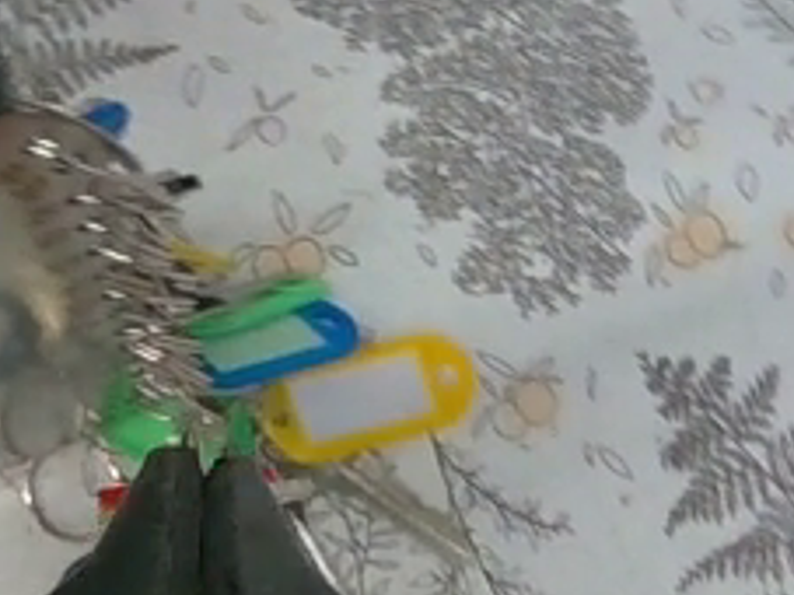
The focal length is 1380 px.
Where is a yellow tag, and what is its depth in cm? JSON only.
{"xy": [397, 390], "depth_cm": 30.2}
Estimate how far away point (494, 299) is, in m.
0.311
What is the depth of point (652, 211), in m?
0.320
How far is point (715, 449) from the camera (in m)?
0.307
